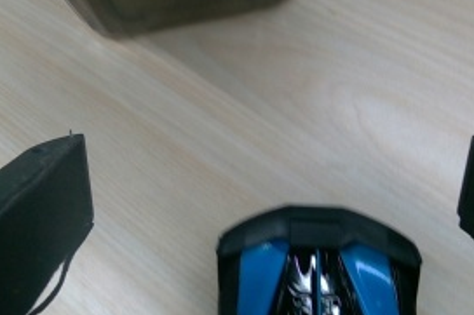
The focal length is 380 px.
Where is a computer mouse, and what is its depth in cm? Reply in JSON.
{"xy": [318, 267], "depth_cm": 12.6}
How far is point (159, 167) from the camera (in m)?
0.178
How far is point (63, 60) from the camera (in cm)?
20.7
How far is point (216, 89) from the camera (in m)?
0.195
